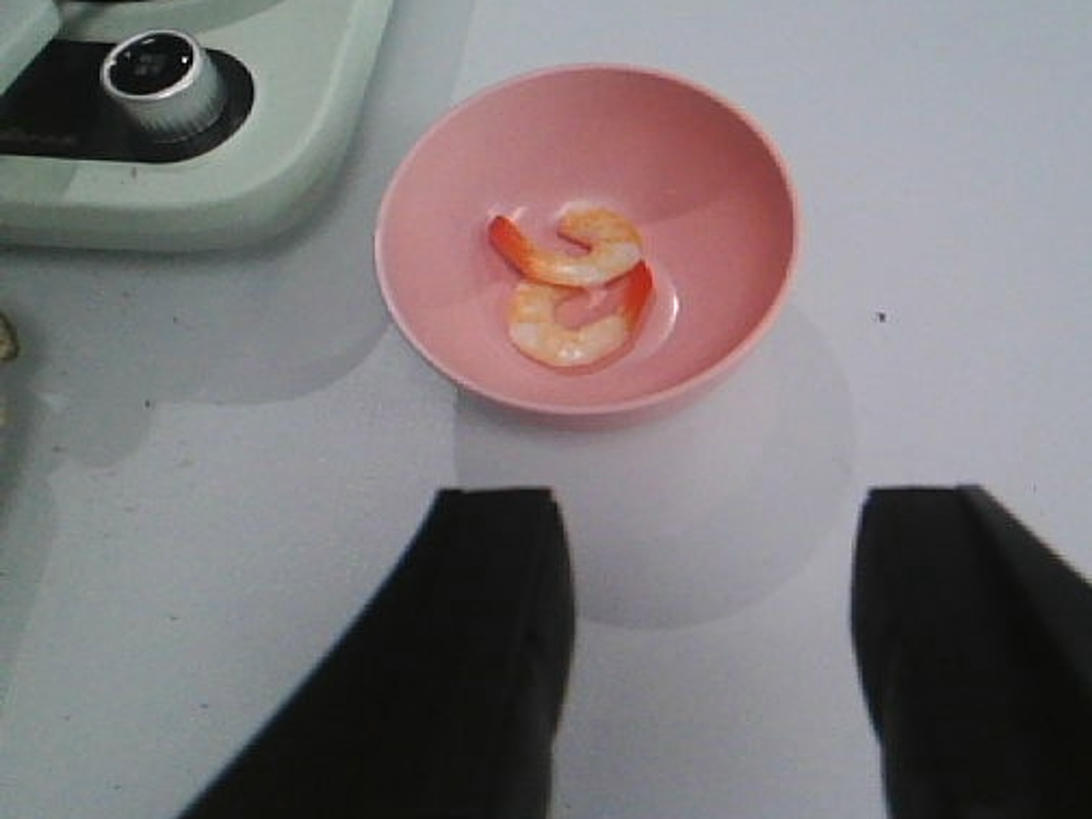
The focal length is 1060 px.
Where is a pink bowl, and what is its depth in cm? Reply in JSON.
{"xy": [633, 141], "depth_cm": 38.4}
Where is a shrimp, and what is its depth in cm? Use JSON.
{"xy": [551, 343], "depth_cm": 36.8}
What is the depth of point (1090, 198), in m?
0.419
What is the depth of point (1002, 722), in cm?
8.1
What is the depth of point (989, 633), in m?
0.090
